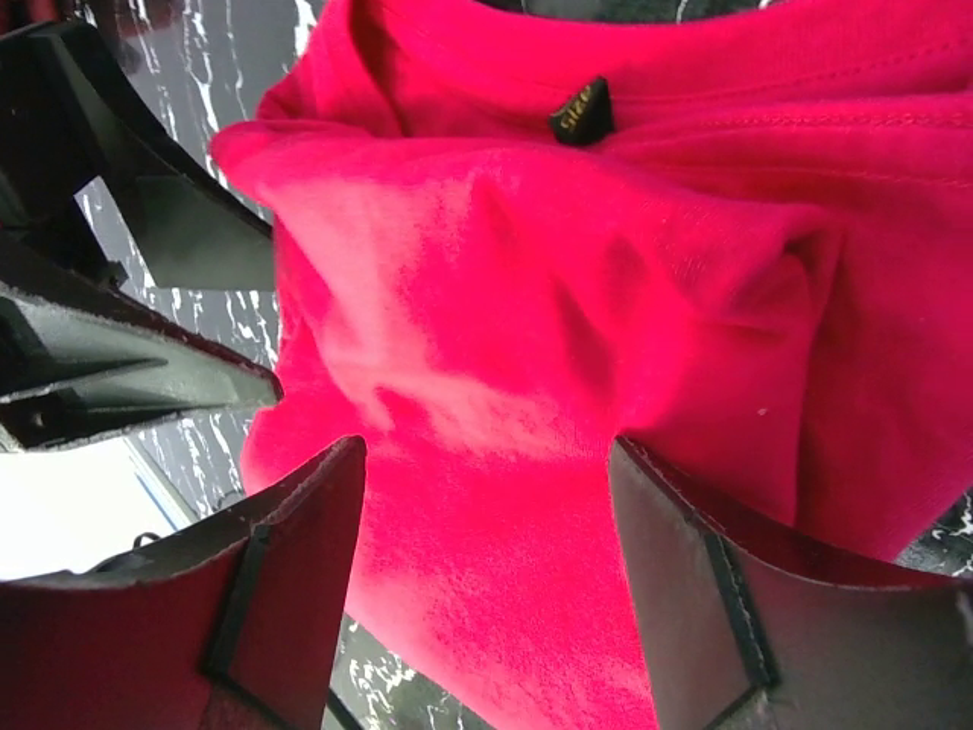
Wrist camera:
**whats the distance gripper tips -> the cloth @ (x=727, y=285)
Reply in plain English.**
The cloth @ (x=727, y=285) sits 7.3 centimetres from the gripper's fingertips.

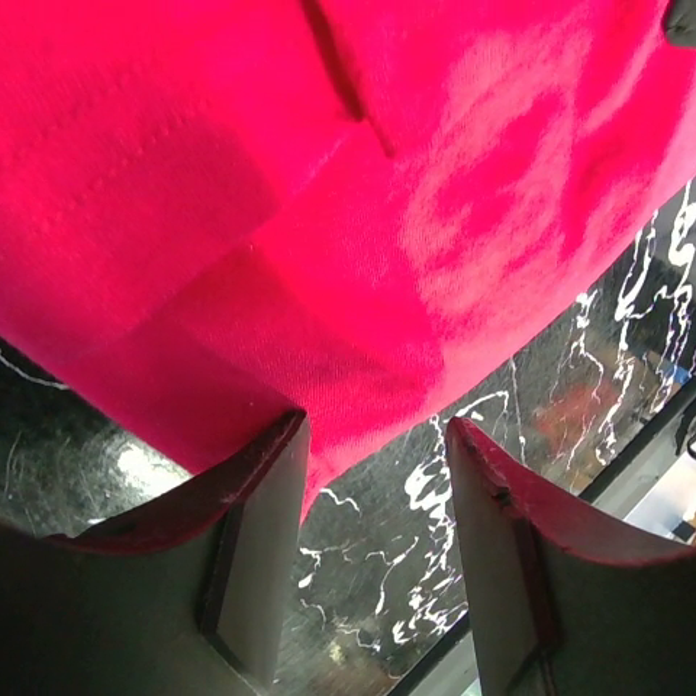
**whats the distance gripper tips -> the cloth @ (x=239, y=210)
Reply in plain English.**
The cloth sits 7.3 centimetres from the gripper's fingertips.

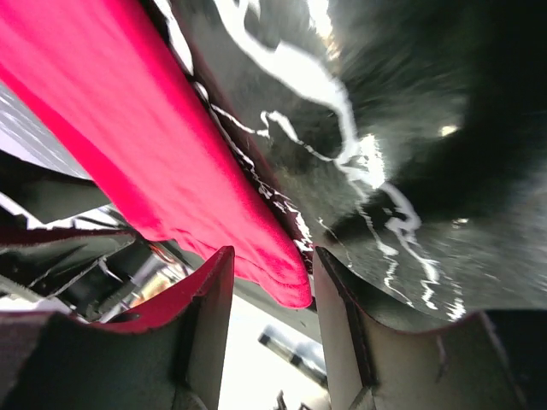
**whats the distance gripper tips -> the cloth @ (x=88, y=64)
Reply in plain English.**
The cloth sits 10.3 centimetres from the gripper's fingertips.

